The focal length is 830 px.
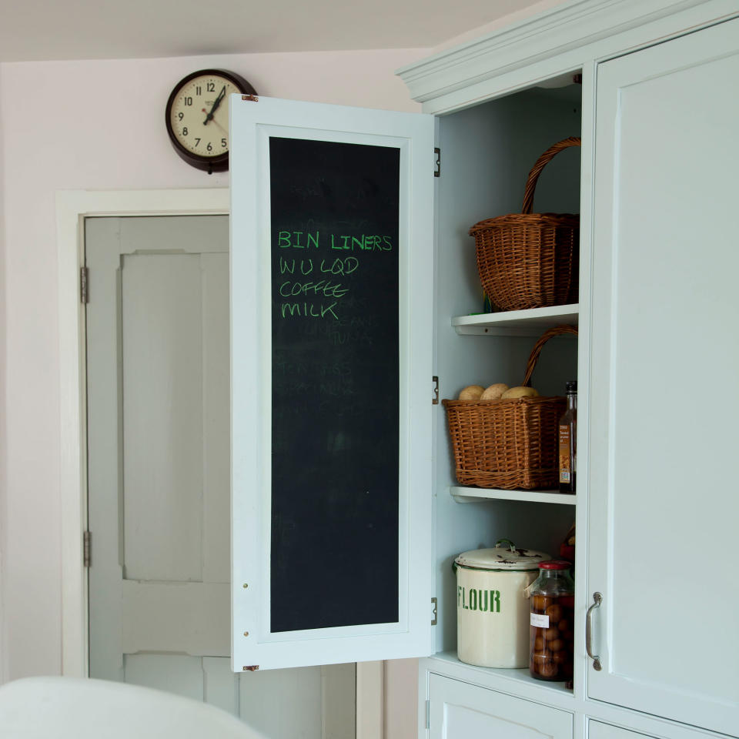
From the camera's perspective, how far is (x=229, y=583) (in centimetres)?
281

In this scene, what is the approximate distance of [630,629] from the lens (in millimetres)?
1584

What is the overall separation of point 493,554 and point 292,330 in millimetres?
707

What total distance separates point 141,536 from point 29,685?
1802mm

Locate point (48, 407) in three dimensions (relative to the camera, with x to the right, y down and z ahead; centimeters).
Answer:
(-110, 13, 285)

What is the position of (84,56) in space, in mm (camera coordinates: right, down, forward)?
(-974, -1068, 2828)

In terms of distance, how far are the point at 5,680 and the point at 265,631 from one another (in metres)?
1.50

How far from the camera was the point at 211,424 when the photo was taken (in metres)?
2.82

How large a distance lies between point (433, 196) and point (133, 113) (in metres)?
1.37

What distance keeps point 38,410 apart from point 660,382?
213 cm

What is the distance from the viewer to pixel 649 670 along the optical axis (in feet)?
5.11

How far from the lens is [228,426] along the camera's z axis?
9.23 feet

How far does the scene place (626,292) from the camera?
5.28ft

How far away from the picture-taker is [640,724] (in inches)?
61.6

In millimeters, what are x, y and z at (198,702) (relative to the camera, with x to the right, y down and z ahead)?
(-211, 410, 1021)

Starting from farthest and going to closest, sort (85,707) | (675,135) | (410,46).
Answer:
(410,46), (675,135), (85,707)

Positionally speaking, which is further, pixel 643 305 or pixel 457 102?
pixel 457 102

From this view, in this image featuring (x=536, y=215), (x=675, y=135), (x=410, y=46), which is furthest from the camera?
(x=410, y=46)

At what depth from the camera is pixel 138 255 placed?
2854 millimetres

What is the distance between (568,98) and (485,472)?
104cm

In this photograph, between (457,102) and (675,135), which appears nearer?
(675,135)

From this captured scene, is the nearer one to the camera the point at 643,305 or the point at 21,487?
the point at 643,305

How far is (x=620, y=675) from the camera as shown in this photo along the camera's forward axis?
1.60 metres
